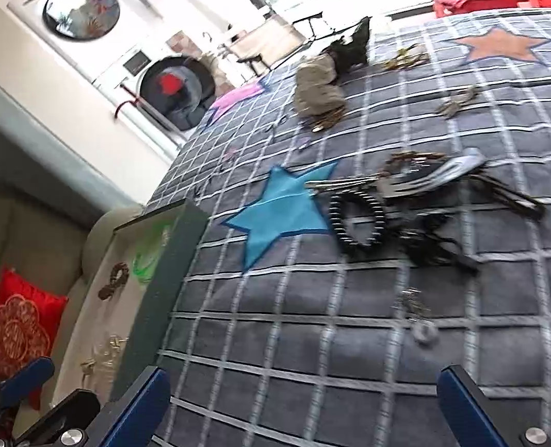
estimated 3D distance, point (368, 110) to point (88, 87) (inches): 51
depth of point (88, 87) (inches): 43
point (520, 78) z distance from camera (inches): 9
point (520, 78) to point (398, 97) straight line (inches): 5
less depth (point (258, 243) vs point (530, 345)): point (530, 345)
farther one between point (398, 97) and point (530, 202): point (398, 97)
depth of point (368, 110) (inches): 12
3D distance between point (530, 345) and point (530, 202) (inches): 3
